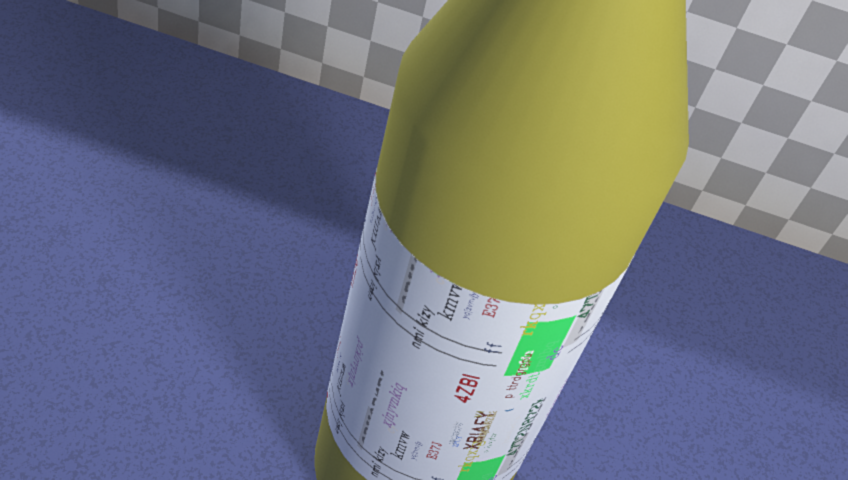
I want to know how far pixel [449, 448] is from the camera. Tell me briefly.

Pixel [449, 448] sits about 294 mm away.

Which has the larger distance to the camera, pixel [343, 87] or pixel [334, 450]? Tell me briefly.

Pixel [343, 87], it's more distant.

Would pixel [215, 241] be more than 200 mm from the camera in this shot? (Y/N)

Y

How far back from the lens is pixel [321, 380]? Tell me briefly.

I'd say 393 mm.

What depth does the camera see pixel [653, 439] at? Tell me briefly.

Its depth is about 406 mm.

